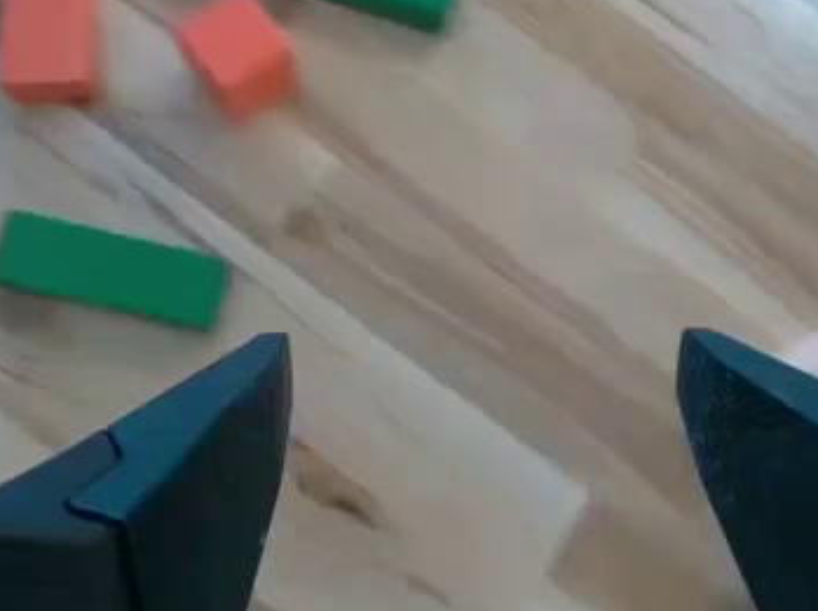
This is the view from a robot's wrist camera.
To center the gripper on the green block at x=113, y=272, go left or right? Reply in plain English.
The side of the gripper that the green block at x=113, y=272 is on is the left.

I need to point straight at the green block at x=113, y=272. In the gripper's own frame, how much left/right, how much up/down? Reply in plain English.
The sideways and vertical offset from the gripper's axis to the green block at x=113, y=272 is 4.5 inches to the left and 1.9 inches down.

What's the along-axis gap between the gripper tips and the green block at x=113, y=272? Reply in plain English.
Along where the gripper points, the separation between its tips and the green block at x=113, y=272 is 5.5 inches.

